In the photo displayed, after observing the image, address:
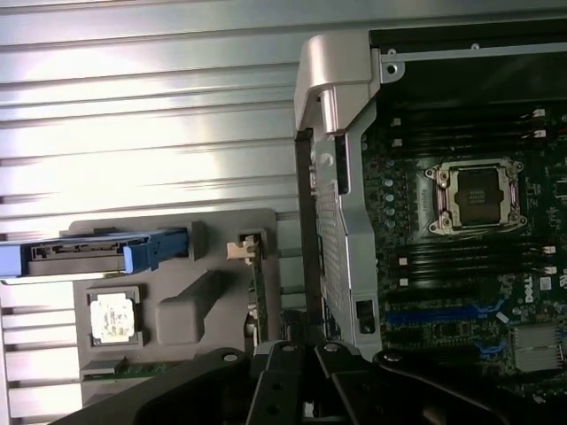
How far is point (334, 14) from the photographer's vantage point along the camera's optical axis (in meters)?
0.363

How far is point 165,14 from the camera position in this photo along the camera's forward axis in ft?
1.197

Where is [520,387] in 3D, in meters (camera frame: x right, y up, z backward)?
(0.249, -0.178, -0.360)

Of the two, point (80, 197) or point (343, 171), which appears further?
point (80, 197)

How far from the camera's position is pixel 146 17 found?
36.5 centimetres

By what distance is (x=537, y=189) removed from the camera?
0.356 m

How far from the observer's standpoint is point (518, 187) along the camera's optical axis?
356mm

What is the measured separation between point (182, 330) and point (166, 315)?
14mm

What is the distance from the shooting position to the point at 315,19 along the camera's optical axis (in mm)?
364

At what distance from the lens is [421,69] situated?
22.3 centimetres

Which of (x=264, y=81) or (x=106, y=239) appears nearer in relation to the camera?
(x=106, y=239)

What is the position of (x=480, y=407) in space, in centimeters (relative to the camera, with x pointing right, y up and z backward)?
(4.4, -4.3, -7.7)

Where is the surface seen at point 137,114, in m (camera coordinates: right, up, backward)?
(-0.154, 0.109, -0.368)

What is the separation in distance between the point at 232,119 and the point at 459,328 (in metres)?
0.322

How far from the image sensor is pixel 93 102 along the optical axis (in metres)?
0.368

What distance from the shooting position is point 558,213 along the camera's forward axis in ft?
1.172

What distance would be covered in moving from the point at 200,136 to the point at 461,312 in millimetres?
326

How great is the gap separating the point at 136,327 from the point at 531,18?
0.521 m

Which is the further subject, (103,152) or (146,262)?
(103,152)

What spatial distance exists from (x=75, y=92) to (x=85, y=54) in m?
0.042

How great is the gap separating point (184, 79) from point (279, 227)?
187 mm
